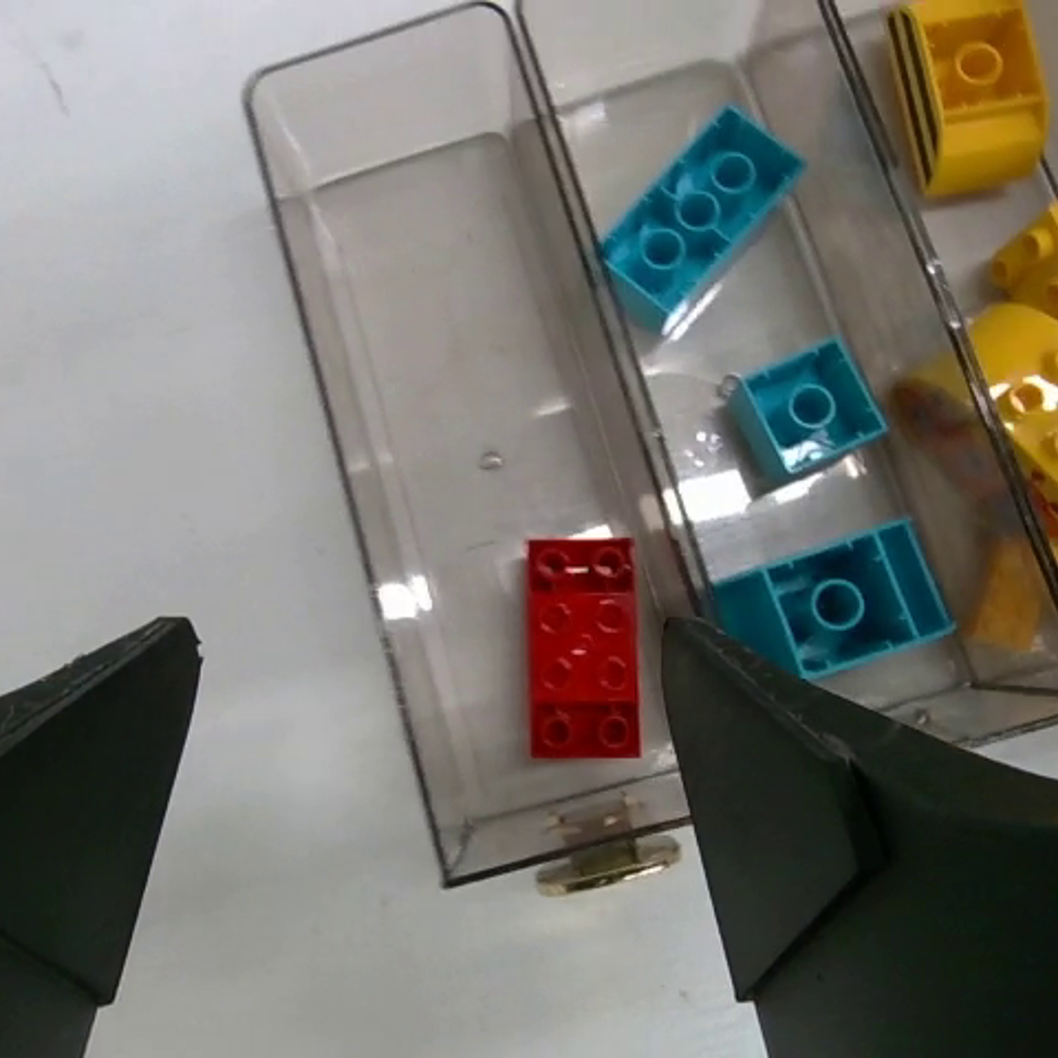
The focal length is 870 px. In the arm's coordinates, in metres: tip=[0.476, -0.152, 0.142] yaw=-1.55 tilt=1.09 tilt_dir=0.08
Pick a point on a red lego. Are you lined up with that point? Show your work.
Red lego: at (585, 671)
Where the gripper would land if lowered straight down: (479, 668)
Gap right in the image ≈ 0.032 m
Gap up in the image ≈ -0.003 m
Image right, in the arm's axes = (cos(yaw), sin(yaw)) = (cos(-1.55), sin(-1.55)) = (0.021, -1.000)
Image up, in the arm's axes = (-sin(yaw), cos(yaw)) = (1.000, 0.021)
Move = gap right × image right + gap up × image up = 0.032 × (0.021, -1.000) + (-0.003) × (1.000, 0.021) = (-0.002, -0.032) m
New position = tip + move = (0.476, -0.152) + (-0.002, -0.032) = (0.474, -0.184) m
Distance to move = √((-0.002)² + (-0.032)²) = 0.032 m
Lined up (within 0.02 m)? 0.032 ≥ 0.02, so no
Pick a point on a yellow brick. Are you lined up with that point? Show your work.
Yellow brick: at (966, 65)
Where the gripper would land if lowered straight down: (479, 668)
Gap right in the image ≈ 0.153 m
Gap up in the image ≈ 0.179 m
Image right, in the arm's axes = (cos(yaw), sin(yaw)) = (cos(-1.55), sin(-1.55)) = (0.021, -1.000)
Image up, in the arm's axes = (-sin(yaw), cos(yaw)) = (1.000, 0.021)
Move = gap right × image right + gap up × image up = 0.153 × (0.021, -1.000) + 0.179 × (1.000, 0.021) = (0.182, -0.149) m
New position = tip + move = (0.476, -0.152) + (0.182, -0.149) = (0.658, -0.301) m
Distance to move = √(0.182² + (-0.149)²) = 0.235 m
Lined up (within 0.02 m)? 0.235 ≥ 0.02, so no
